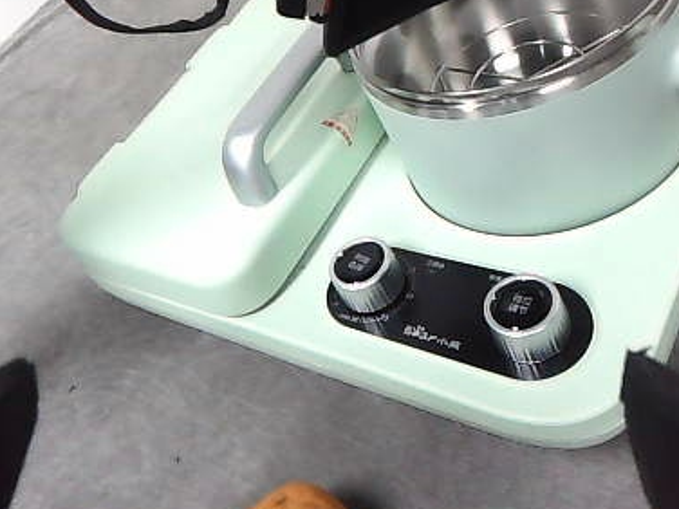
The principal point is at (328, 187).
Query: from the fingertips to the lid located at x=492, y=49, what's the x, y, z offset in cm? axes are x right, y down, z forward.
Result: (8.5, -10.2, 30.7)
